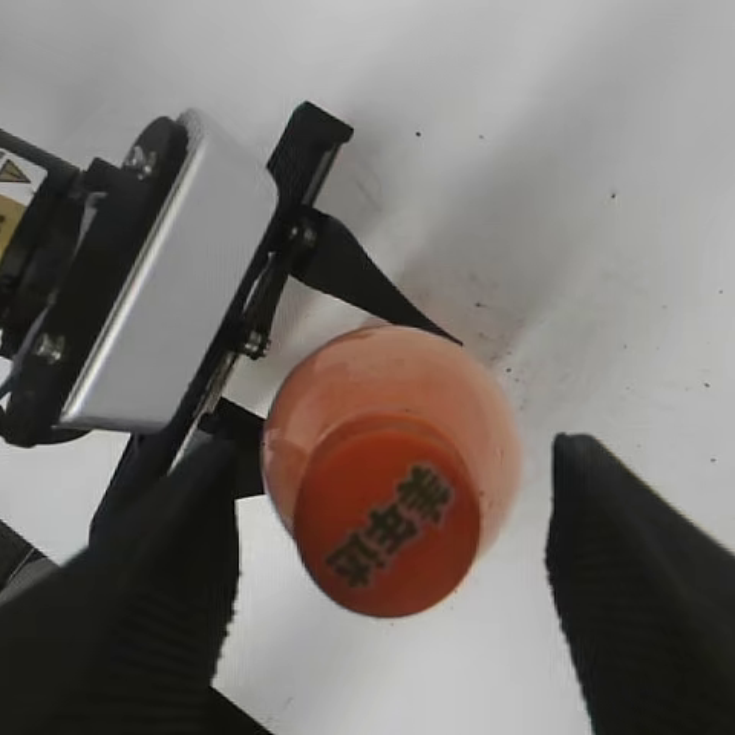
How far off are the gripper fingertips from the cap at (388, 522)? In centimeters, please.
~0.7 centimeters
